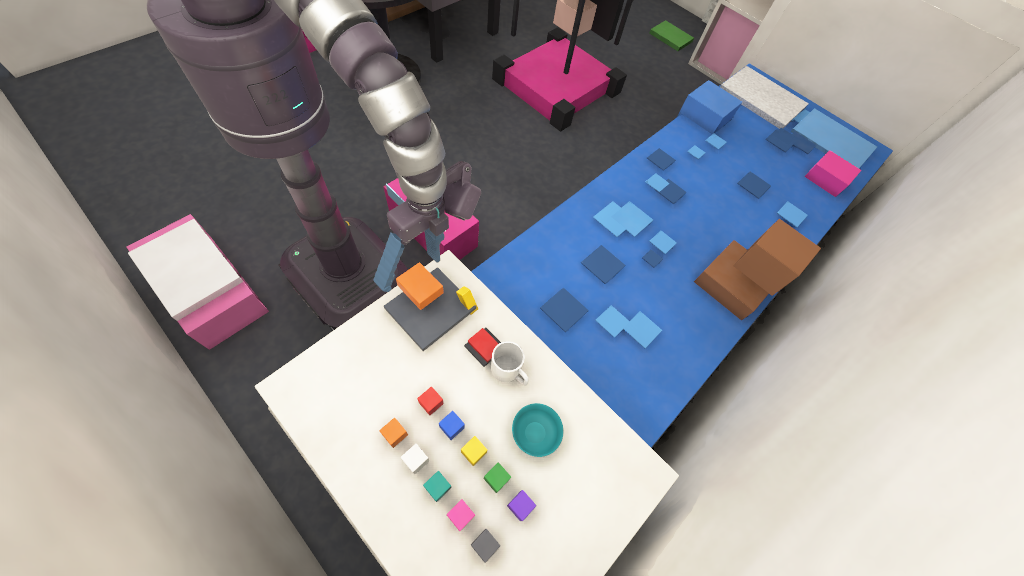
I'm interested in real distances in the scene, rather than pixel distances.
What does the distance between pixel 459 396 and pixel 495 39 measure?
2921 millimetres

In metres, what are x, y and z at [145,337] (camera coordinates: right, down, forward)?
(-1.389, 0.188, 1.651)

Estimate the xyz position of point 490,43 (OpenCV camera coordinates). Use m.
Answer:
(-0.155, -1.758, 3.131)

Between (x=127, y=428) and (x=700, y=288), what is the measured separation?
1804mm

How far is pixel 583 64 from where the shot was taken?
2.922 meters

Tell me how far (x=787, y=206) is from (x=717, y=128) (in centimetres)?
49.8

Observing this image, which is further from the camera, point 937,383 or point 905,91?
point 905,91

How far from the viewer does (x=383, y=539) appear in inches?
37.18

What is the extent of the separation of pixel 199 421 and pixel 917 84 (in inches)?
130.41

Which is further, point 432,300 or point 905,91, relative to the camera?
point 905,91

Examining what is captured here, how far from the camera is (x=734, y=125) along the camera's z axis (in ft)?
7.060

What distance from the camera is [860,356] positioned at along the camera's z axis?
910mm

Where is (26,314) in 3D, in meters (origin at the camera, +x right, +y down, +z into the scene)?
(-1.149, 0.063, 1.030)

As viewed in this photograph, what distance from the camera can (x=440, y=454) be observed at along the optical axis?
103.7cm

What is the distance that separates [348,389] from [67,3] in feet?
10.369

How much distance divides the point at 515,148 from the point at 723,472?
213.0cm

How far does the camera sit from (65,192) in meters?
2.125

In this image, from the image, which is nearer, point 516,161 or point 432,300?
point 432,300

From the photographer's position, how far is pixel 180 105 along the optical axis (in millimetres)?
2561

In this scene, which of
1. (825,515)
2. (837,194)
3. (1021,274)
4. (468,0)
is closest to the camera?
(825,515)

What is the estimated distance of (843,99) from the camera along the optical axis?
2244 millimetres

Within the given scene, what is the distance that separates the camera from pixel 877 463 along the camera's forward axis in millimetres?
603

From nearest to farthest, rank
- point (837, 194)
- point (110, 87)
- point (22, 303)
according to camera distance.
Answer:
point (22, 303) < point (837, 194) < point (110, 87)
